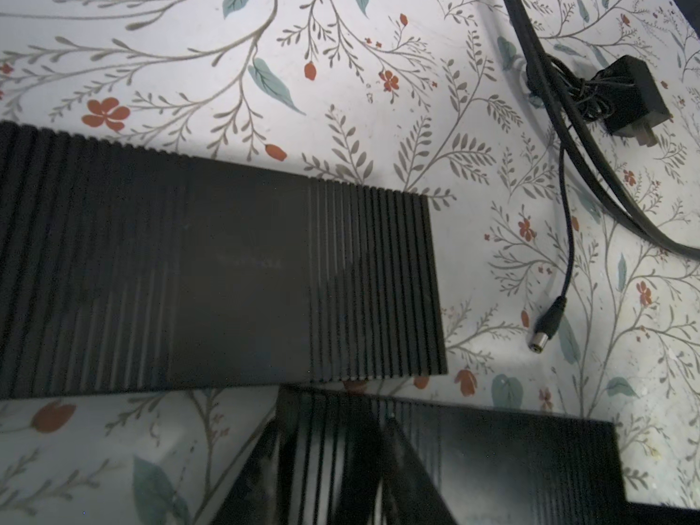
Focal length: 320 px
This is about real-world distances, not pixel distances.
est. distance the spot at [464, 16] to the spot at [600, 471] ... 10.1 inches
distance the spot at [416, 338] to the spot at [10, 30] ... 7.1 inches
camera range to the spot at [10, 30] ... 4.2 inches
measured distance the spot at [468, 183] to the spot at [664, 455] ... 7.2 inches
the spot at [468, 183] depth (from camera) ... 7.3 inches
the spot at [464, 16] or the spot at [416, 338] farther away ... the spot at [464, 16]
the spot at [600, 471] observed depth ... 5.1 inches
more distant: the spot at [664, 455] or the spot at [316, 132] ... the spot at [664, 455]
